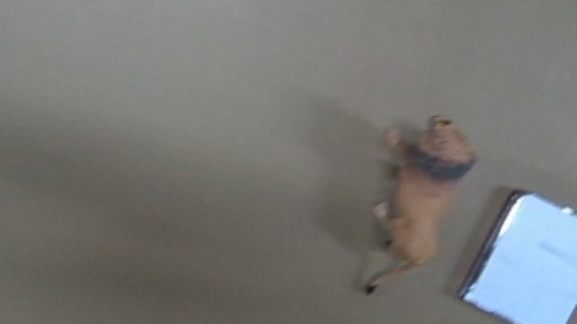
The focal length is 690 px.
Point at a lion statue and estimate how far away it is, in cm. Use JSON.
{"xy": [421, 196], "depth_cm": 41.6}
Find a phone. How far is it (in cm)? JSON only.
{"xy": [538, 266], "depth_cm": 46.7}
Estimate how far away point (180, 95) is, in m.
0.437
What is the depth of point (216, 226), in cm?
45.0
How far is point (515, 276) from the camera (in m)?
0.467
